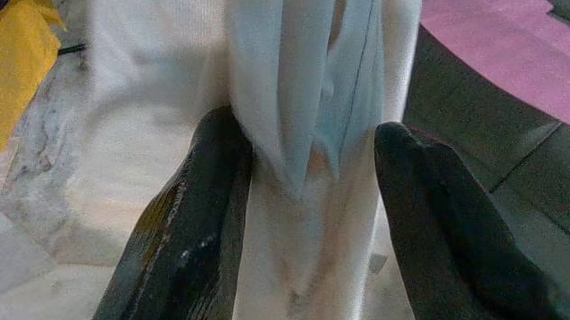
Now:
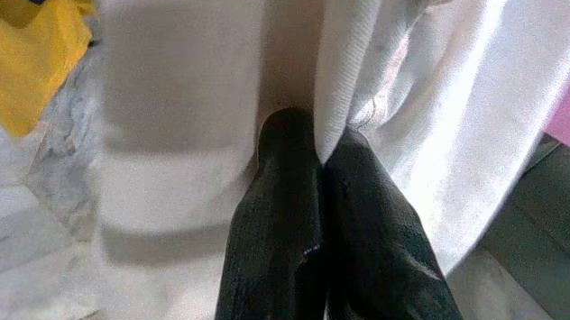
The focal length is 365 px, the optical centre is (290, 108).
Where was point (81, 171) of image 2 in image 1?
[60, 189]
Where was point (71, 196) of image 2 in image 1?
[50, 216]
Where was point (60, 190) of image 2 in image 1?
[37, 210]
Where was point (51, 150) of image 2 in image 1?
[25, 167]
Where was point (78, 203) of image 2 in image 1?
[57, 222]
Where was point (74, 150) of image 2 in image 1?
[50, 166]
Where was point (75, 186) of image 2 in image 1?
[53, 204]
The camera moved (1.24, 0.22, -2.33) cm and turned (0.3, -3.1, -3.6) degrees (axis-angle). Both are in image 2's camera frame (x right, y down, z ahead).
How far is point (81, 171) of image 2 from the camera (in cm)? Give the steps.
In image 1: (60, 189)
Lens distortion: small
Without the rotation = (60, 189) rotated by (-0.3, 3.1, 3.6) degrees = (82, 175)
Disparity in y = 175 - 171 = 4 px, too small to triangulate
Depth by eye ≈ 84.5 cm
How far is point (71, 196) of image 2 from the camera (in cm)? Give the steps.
In image 1: (50, 216)
Lens distortion: small
Without the rotation = (50, 216) rotated by (-0.3, 3.1, 3.6) degrees = (71, 200)
Disparity in y = 200 - 196 = 4 px, too small to triangulate
Depth by eye ≈ 80.3 cm
